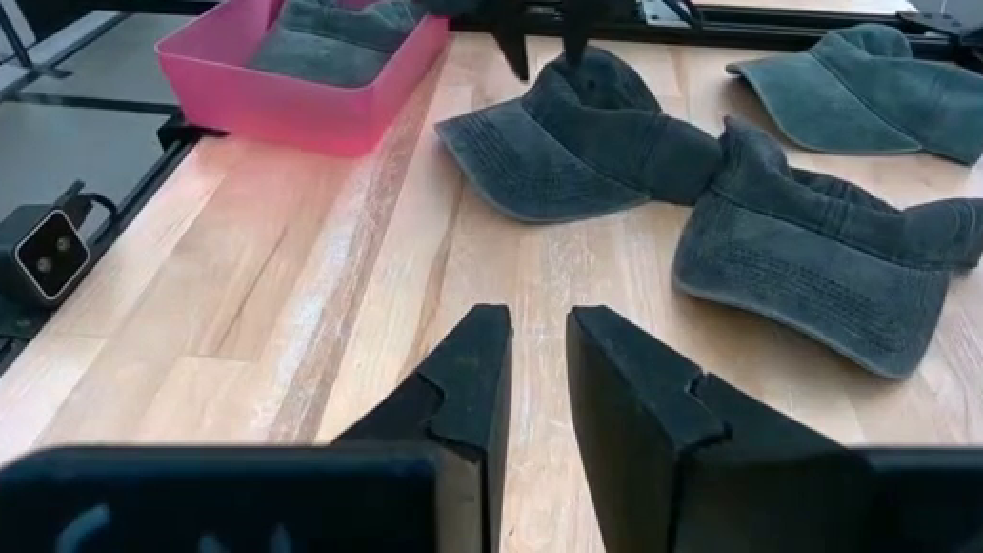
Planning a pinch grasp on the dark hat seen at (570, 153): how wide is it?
14.1 centimetres

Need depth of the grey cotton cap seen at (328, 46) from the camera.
59.1 centimetres

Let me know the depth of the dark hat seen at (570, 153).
45.7 centimetres

